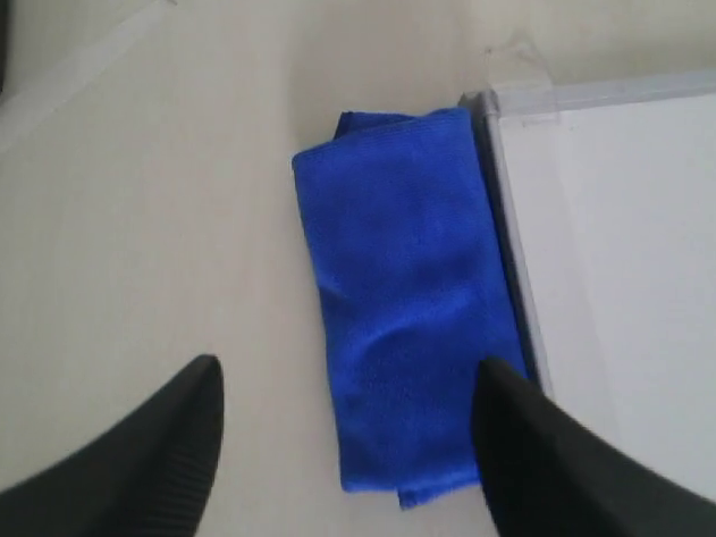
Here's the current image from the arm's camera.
Does the point at (460, 119) sit beyond the 12 cm mark from the camera? Yes.
Camera-to-point at (438, 263) range? Use cm. 23.3
Range to the point at (607, 187)? Use cm. 27.2
If I'm looking through this camera, how far away is the point at (470, 25)? Use cm. 29.3
Estimate the real-world distance between the point at (321, 352) and the point at (460, 119). Use cm. 12.1
how far is it the point at (637, 215) to the point at (607, 187)
Use cm. 1.9
Looking at this photo, what's the depth of the point at (321, 352)? Use cm. 25.8
The point at (253, 126) is less than 50 cm from camera, true? Yes.
